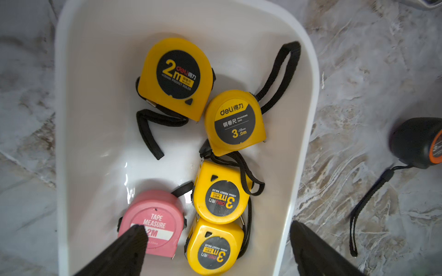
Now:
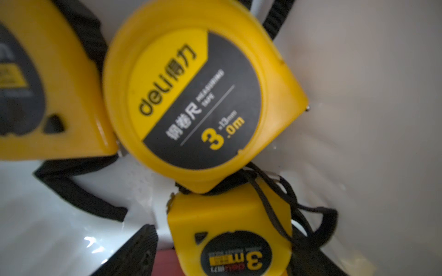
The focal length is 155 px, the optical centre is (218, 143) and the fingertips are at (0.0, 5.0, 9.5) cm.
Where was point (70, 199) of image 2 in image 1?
[144, 133]
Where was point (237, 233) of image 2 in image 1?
[229, 183]
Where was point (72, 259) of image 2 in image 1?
[113, 169]
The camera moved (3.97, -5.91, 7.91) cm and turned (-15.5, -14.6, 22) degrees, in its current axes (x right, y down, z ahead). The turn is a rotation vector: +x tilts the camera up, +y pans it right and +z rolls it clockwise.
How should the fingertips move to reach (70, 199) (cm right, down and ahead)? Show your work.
Match in image 1: (144, 133)
Lens distortion: small
Corrected for the turn = (144, 133) rotated by (15.5, 14.6, -22) degrees = (180, 113)
Parallax in x = 180 - 70 = 110 px
Pixels from centre = 180 - 218 = -38 px
Depth = (focal length · move right - pixels from centre · move ahead) / parallax = (155 · 3.97 - (-38) · 7.91) / 110 = (615.35 - (-300.58)) / 110 = 915.93 / 110 = 8.3 cm
Right of the camera ≈ -8.0 cm
Down from the camera ≈ 2.8 cm
Offset = (right, down, depth) - fingertips = (-8.0, 2.8, 8.3) - (0.0, 5.0, 9.5) = (-8.0, -2.2, -1.2) cm
Between the fingers? no
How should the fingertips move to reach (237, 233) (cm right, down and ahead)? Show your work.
Match in image 1: (229, 183)
Lens distortion: small
Corrected for the turn = (229, 183) rotated by (15.5, 14.6, -22) degrees = (276, 127)
Parallax in y = 127 - 233 = -106 px
Pixels from centre = 127 - 143 = -16 px
Depth = (focal length · move down - pixels from centre · move ahead) / parallax = (155 · (-5.91) - (-16) · 7.91) / (-106) = (-916.05 - (-126.56)) / (-106) = -789.49 / (-106) = 7.4 cm
Right of the camera ≈ 0.9 cm
Down from the camera ≈ 4.0 cm
Offset = (right, down, depth) - fingertips = (0.9, 4.0, 7.4) - (0.0, 5.0, 9.5) = (0.9, -1.0, -2.1) cm
Between the fingers? no
